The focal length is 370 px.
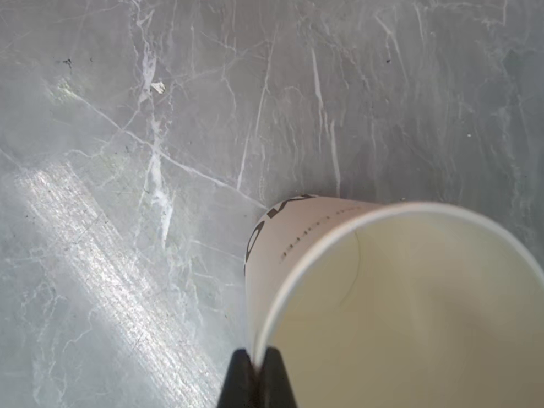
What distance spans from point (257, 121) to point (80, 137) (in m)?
0.10

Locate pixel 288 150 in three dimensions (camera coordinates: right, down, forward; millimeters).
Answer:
(9, -30, 214)

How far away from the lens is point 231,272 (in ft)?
0.72

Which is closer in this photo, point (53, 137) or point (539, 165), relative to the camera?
point (53, 137)

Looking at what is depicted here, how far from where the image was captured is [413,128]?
8.58 inches

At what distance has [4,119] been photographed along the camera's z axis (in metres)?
0.20

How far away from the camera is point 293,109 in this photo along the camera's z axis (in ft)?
0.69

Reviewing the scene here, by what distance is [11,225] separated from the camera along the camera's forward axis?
0.684 feet

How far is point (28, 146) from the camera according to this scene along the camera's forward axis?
204 mm

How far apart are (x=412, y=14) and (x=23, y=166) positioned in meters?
0.24

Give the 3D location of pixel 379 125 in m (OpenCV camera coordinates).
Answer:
(0.063, -0.044, 0.216)

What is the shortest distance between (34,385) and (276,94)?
0.21 m

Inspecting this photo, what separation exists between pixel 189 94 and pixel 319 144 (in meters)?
0.08

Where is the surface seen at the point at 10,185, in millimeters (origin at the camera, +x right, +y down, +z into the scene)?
(-149, -10, 206)

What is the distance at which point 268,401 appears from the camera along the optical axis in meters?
0.08

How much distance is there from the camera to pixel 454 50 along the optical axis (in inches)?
8.44

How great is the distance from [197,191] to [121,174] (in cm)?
4.4

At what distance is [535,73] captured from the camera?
0.22m

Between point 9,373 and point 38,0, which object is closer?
point 38,0

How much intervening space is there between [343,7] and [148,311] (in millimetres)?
200
